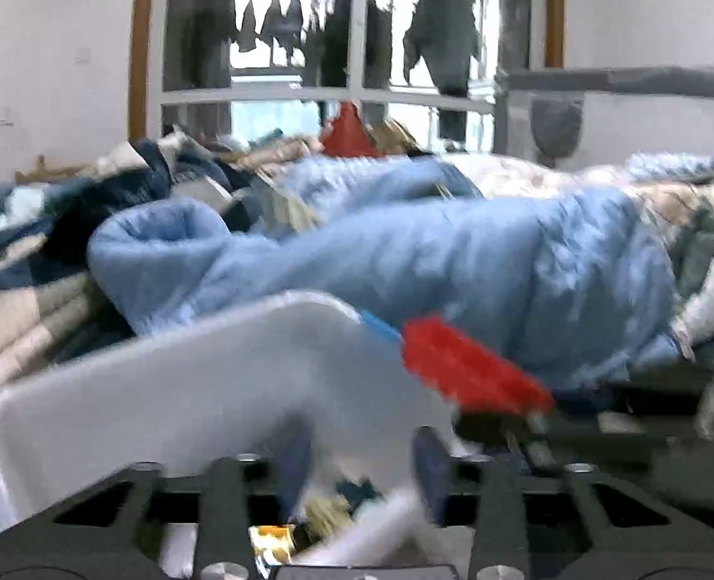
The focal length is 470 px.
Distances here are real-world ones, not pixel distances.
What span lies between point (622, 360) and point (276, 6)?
2489 millimetres

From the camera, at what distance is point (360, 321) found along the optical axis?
0.334 m

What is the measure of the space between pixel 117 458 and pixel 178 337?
0.097 metres

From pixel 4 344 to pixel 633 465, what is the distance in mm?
566

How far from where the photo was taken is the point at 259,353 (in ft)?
1.120

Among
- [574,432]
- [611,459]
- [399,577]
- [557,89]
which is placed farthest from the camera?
[557,89]

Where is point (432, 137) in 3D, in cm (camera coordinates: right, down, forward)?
(48.8, -101.0, 294.6)

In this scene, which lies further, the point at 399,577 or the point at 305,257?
the point at 305,257

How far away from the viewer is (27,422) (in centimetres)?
21.4

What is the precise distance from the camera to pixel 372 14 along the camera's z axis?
2403 millimetres

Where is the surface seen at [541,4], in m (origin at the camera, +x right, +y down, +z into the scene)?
(1.053, -1.692, 2.202)

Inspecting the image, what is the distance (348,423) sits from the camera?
1.207ft

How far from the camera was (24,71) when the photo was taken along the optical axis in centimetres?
156.7

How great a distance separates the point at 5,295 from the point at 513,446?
0.560m

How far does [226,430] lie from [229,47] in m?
2.420

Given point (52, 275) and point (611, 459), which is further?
point (52, 275)

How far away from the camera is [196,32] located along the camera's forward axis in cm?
210.8

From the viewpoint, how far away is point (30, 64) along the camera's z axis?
160.0 cm

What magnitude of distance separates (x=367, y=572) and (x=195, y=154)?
2.889 feet

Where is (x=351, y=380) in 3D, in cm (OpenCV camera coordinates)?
(-0.4, 6.9, 35.5)

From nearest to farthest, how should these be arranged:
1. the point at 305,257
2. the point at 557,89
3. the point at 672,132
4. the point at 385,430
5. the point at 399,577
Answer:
the point at 399,577 → the point at 385,430 → the point at 305,257 → the point at 672,132 → the point at 557,89

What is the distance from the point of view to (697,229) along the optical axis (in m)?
0.500
